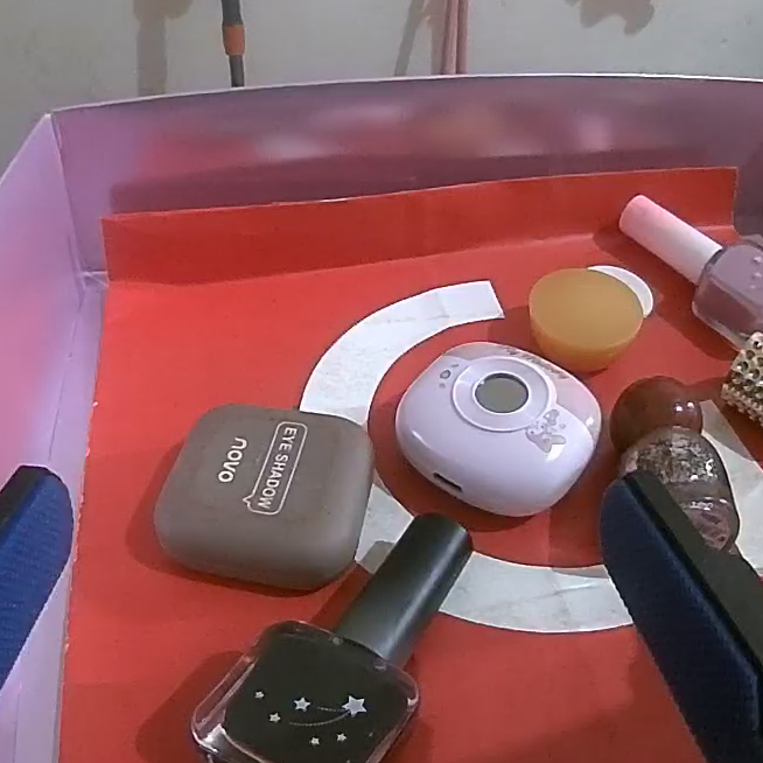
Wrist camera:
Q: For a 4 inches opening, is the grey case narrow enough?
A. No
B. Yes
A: B
